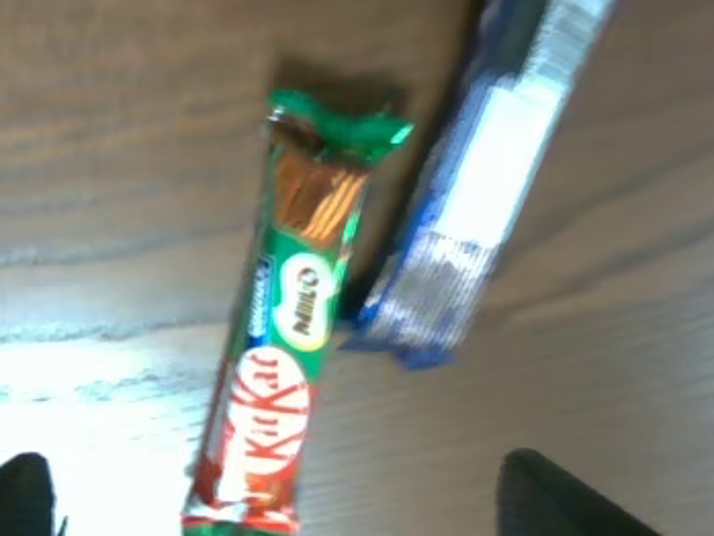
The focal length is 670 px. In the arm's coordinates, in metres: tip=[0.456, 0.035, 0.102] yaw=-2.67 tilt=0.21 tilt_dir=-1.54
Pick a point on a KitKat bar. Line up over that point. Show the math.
KitKat bar: pixel (285, 354)
Going straight down, the gripper lands at: (236, 287)
Error right in the picture ~ 0.014 m
Error up in the picture ~ -0.015 m
Picture right, in the arm's axes = (cos(yaw), sin(yaw)) = (cos(-2.67), sin(-2.67)) = (-0.891, -0.454)
Picture up, in the arm's axes = (-sin(yaw), cos(yaw)) = (0.454, -0.891)
Move = error right * picture right + error up * picture up = 0.014 * (-0.891, -0.454) + (-0.015) * (0.454, -0.891) = (-0.019, 0.007) m
Goal = tip + move = (0.456, 0.035) + (-0.019, 0.007) = (0.437, 0.042) m
Length of the move = sqrt((-0.019)**2 + 0.007**2) = 0.02025 m
Already lined up (within 0.02 m)? 0.02025 >= 0.02, so no
